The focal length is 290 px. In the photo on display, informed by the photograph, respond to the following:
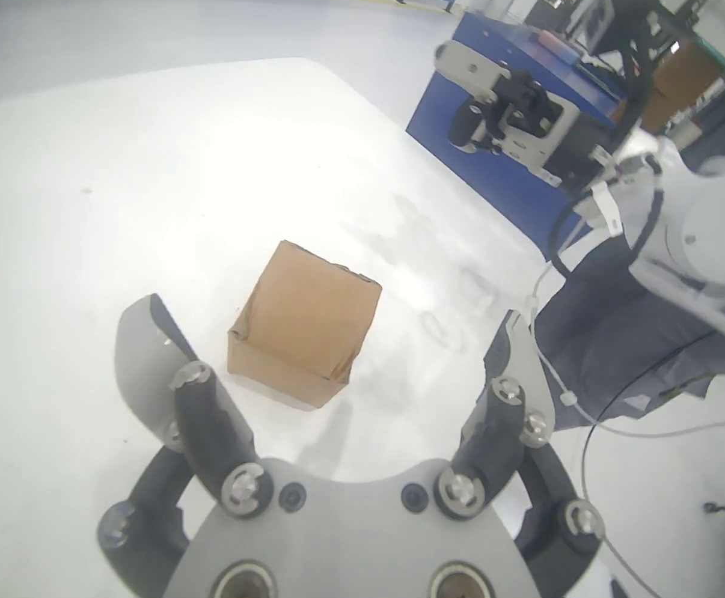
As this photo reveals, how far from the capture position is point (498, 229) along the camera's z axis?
0.470 metres

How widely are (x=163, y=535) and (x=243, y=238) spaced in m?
0.272

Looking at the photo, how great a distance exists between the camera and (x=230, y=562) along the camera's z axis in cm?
4.9

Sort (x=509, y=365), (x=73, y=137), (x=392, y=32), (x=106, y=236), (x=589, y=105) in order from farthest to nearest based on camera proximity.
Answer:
(x=392, y=32) > (x=589, y=105) > (x=73, y=137) > (x=106, y=236) > (x=509, y=365)

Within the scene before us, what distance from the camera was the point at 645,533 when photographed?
3.462ft

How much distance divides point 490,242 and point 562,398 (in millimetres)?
241

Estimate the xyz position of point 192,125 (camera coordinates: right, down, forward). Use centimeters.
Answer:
(-21.7, -22.1, 35.0)

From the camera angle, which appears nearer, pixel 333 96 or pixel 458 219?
pixel 458 219

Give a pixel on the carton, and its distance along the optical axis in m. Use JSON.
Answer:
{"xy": [305, 324], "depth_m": 0.177}

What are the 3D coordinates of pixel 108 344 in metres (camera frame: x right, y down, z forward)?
(-0.192, 0.035, 0.206)

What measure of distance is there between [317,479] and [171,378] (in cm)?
4.8

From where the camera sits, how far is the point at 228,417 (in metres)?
0.072

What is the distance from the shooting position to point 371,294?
0.679 ft

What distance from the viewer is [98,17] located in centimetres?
143.4

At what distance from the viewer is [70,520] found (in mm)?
151

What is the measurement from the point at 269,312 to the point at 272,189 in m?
0.227

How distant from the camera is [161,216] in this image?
0.905ft

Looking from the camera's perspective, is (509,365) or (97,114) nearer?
(509,365)
